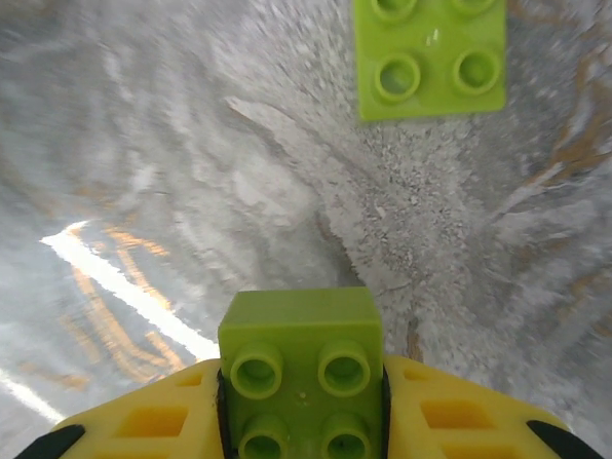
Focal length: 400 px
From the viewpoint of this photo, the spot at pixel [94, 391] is 5 inches away.
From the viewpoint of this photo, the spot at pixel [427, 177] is 4 inches away.
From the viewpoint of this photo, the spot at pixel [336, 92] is 4 inches away.
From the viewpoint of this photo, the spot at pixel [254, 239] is 5 inches away.
